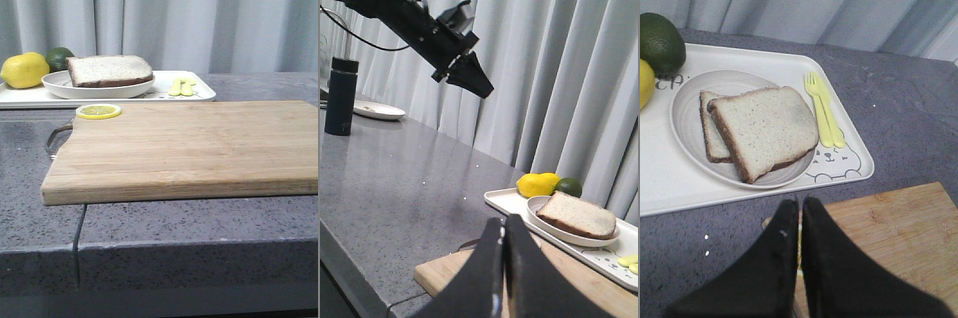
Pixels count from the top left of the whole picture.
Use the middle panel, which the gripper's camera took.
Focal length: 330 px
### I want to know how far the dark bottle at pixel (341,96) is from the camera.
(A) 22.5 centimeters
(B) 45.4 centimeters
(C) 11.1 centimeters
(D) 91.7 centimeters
(D) 91.7 centimeters

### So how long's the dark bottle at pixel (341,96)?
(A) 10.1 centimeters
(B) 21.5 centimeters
(B) 21.5 centimeters

